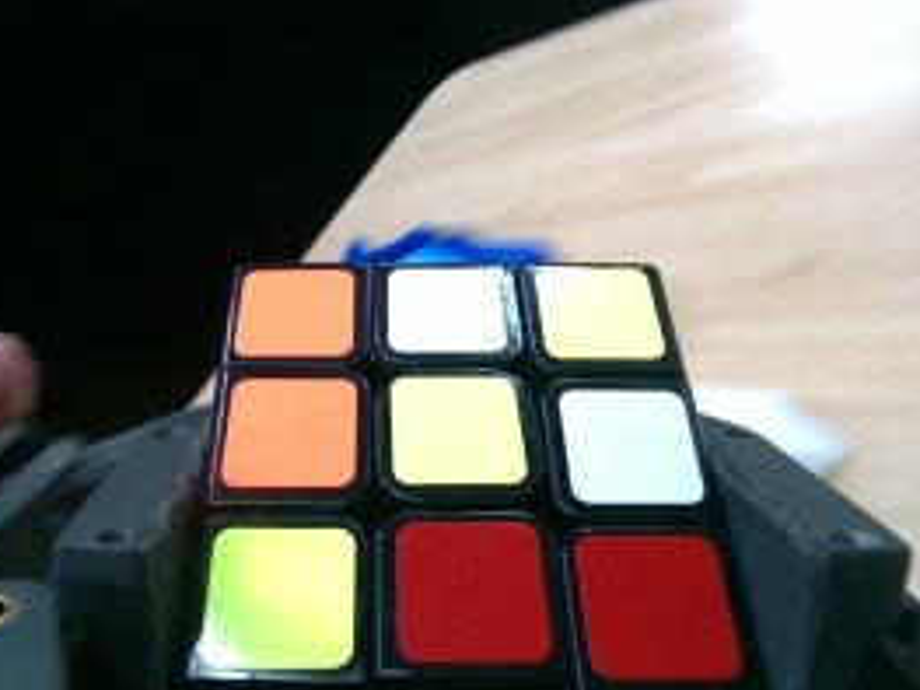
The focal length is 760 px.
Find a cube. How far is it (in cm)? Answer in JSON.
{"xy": [463, 432], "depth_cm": 8.9}
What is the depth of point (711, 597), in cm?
8.1
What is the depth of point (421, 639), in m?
0.077
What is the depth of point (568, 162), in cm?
42.0
